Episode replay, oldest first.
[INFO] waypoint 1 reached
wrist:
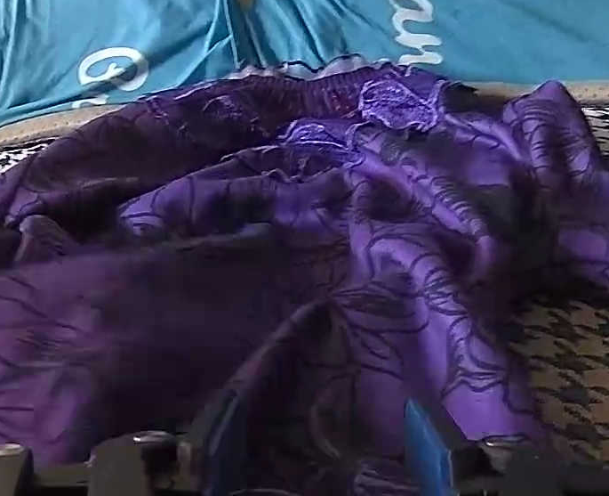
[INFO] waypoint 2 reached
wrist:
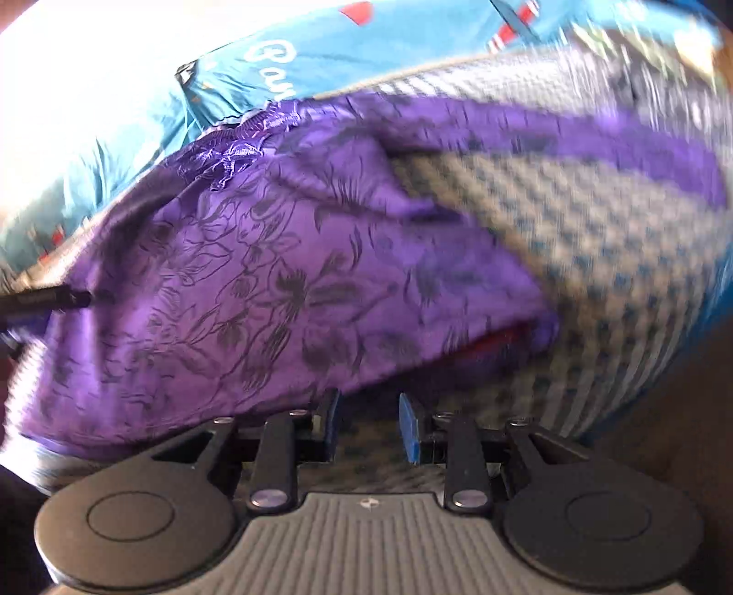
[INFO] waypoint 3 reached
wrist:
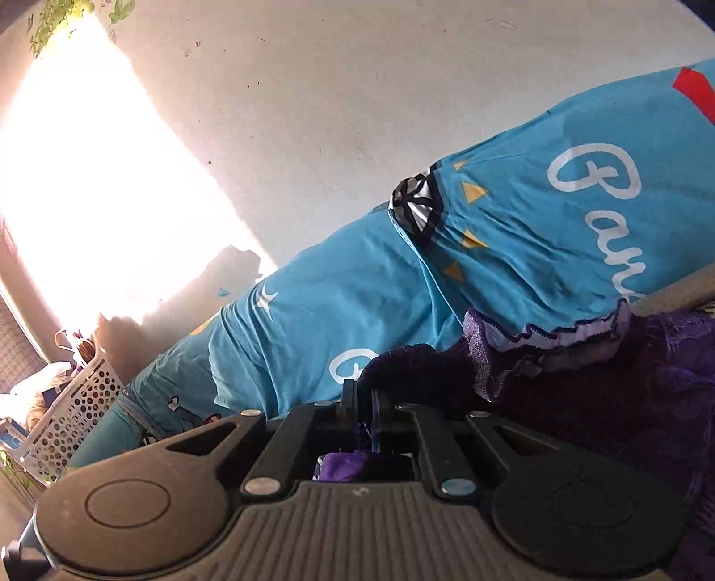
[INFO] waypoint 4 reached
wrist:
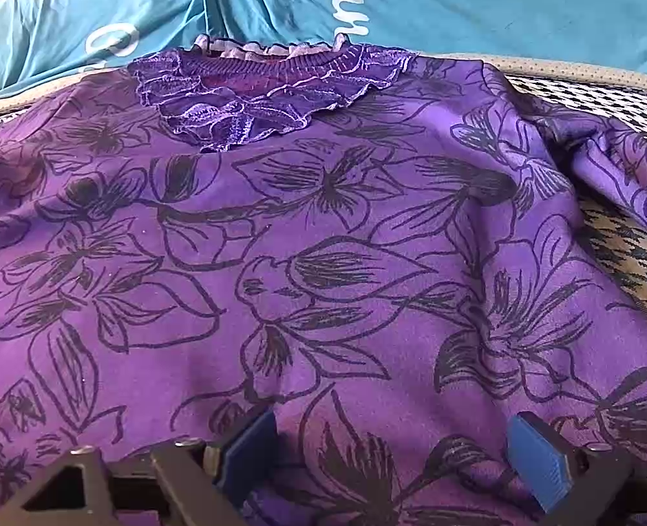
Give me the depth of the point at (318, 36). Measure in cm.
50.1 centimetres

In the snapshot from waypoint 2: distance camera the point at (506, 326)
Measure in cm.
15.8 centimetres

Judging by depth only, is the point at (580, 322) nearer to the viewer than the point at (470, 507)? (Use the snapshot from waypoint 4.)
no

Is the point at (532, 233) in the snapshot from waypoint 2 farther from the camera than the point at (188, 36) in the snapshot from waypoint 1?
no

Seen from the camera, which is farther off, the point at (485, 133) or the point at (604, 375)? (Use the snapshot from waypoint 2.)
the point at (485, 133)

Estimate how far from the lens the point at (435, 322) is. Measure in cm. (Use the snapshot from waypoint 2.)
16.7 centimetres

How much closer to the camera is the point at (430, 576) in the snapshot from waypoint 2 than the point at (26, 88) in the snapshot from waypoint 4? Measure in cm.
45.8 centimetres

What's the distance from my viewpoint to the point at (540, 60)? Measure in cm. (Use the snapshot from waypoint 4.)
47.6 centimetres

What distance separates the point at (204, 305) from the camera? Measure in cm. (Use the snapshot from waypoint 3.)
52.6 centimetres

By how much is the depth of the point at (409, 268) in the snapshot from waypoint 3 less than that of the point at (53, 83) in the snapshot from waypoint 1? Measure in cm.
32.0 centimetres

